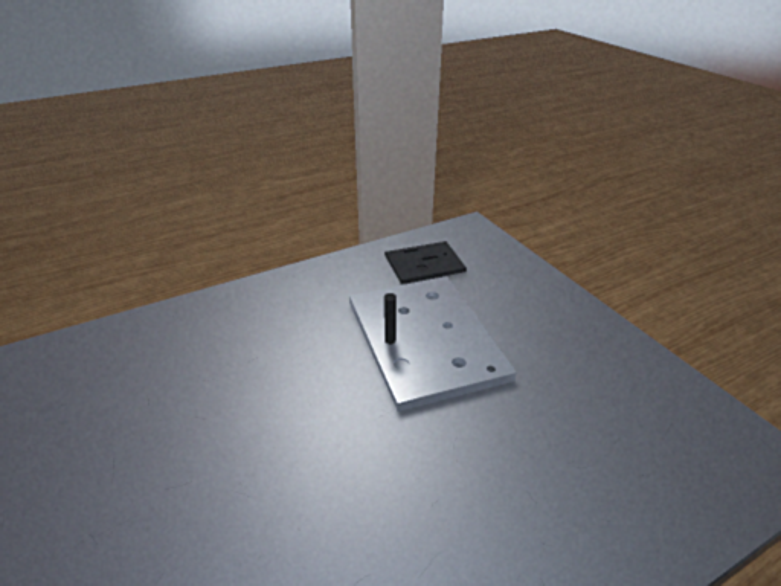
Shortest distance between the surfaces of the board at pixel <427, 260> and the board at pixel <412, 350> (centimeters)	1.9 centimetres
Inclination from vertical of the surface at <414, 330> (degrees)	90°
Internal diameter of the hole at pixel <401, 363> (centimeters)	1.9 centimetres
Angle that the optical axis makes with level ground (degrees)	37°
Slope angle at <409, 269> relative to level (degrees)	2°
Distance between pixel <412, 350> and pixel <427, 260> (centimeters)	20.4 centimetres
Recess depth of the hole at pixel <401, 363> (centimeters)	0.3 centimetres
